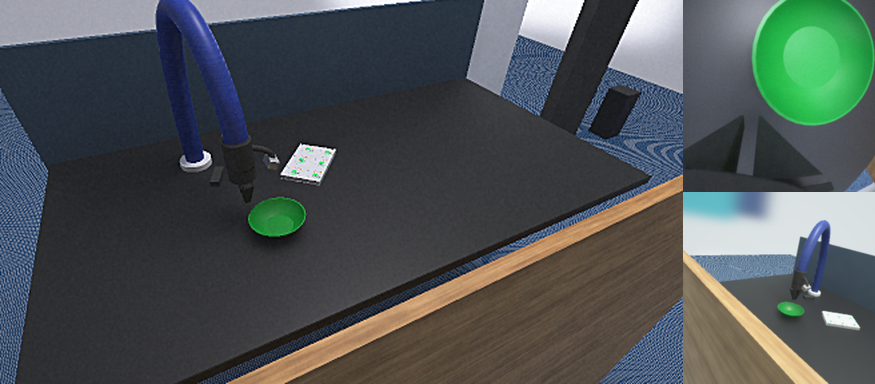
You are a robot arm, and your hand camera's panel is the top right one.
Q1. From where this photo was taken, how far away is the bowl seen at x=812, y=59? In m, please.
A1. 0.14 m.

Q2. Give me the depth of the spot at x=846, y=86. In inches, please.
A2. 6 in.

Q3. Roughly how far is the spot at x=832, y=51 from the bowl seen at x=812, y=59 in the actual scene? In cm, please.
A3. 3 cm.

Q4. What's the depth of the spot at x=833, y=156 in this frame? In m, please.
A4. 0.23 m.

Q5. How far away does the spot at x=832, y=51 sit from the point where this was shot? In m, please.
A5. 0.14 m.

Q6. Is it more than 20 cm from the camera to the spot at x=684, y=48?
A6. No.

